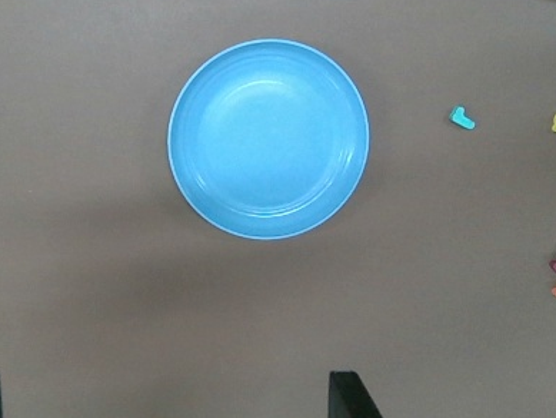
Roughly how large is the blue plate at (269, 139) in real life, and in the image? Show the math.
True size ≈ 19.8 cm
Edge pixels: (167, 139), (369, 139)
Size in the image = 369 - 167 = 202 px
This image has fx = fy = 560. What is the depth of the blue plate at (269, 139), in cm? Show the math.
Depth = focal length * true size / size in the image = 560 * 19.8 / 202 = 54.9 cm
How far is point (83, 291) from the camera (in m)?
0.591
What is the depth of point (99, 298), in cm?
59.3
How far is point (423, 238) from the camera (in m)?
0.587
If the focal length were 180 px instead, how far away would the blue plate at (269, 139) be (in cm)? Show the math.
Depth = focal length * true size / size in the image = 180 * 19.8 / 202 = 17.6 cm
